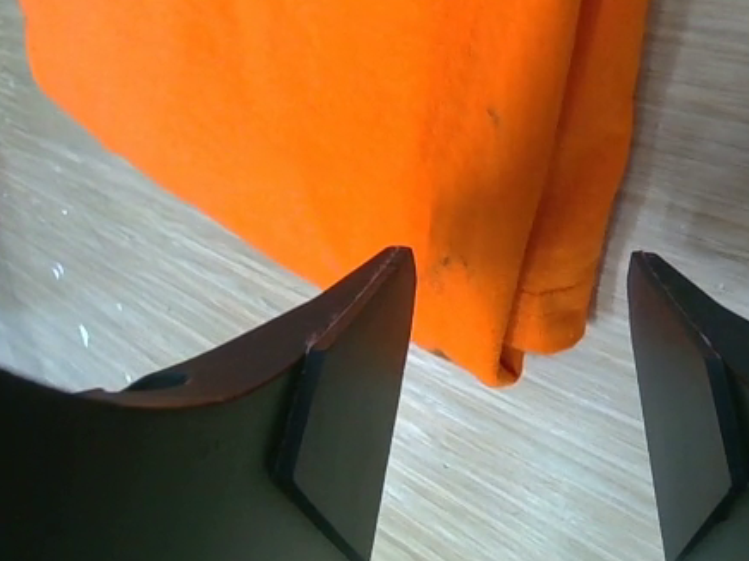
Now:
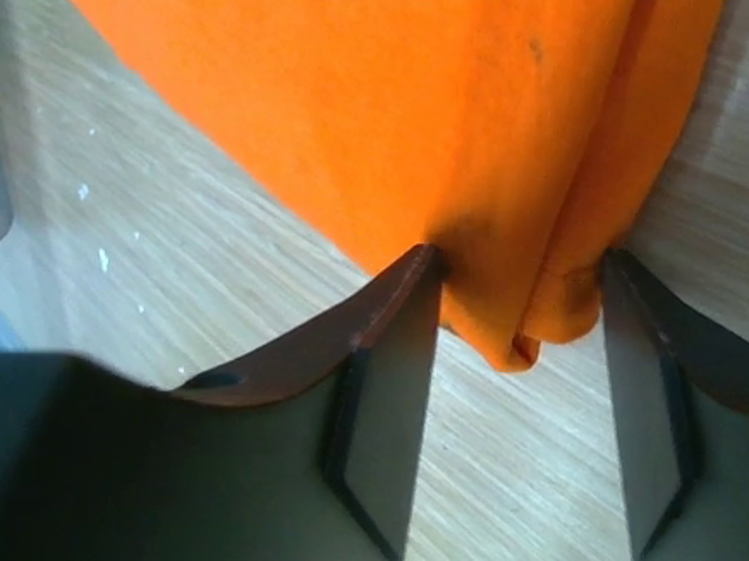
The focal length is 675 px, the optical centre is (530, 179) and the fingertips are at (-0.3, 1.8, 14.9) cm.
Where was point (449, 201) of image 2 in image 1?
[429, 245]
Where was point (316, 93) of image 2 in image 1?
[305, 165]
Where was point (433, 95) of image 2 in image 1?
[404, 153]
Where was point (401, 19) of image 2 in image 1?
[374, 98]
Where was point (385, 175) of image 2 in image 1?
[367, 227]
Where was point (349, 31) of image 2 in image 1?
[329, 111]
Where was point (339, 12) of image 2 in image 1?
[318, 95]
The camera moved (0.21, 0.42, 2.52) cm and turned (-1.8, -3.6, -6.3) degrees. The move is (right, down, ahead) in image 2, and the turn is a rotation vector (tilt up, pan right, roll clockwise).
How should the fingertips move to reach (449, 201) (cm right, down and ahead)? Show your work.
Match in image 1: (429, 245)
Lens distortion: small
With the camera's turn undone = (429, 245) rotated by (1.8, 3.6, 6.3) degrees = (467, 214)
Disparity in x = 467 - 449 = 18 px
Pixels from centre = 467 - 530 = -63 px
Depth = (focal length * move right - pixels from centre * move ahead) / disparity = (675 * 0.21 - (-63) * 2.52) / 18 = (141.75 - (-158.76)) / 18 = 300.51 / 18 = 16.7 cm
Right of the camera = (x - centre x) * depth / focal length = (449 - 530) * 16.7 / 675 = -2.0 cm
Down from the camera = (y - centre y) * depth / focal length = (201 - 179) * 16.7 / 675 = 0.5 cm
Offset = (right, down, depth) - fingertips = (-2.0, 0.5, 16.7) - (-0.3, 1.8, 14.9) = (-1.7, -1.3, 1.8) cm
Would the fingertips close on that exact spot? no
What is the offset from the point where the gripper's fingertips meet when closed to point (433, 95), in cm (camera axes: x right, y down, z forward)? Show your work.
Match in image 1: (404, 153)
Lens distortion: small
With the camera's turn undone = (404, 153) rotated by (1.8, 3.6, 6.3) degrees = (452, 121)
Disparity in y = 121 - 95 = 26 px
Pixels from centre = 121 - 179 = -58 px
Depth = (focal length * move down - pixels from centre * move ahead) / disparity = (675 * 0.42 - (-58) * 2.52) / 26 = (283.5 - (-146.16)) / 26 = 429.66 / 26 = 16.5 cm
Right of the camera = (x - centre x) * depth / focal length = (433 - 530) * 16.5 / 675 = -2.4 cm
Down from the camera = (y - centre y) * depth / focal length = (95 - 179) * 16.5 / 675 = -2.1 cm
Offset = (right, down, depth) - fingertips = (-2.4, -2.1, 16.5) - (-0.3, 1.8, 14.9) = (-2.1, -3.9, 1.6) cm
Would the fingertips close on that exact spot? no
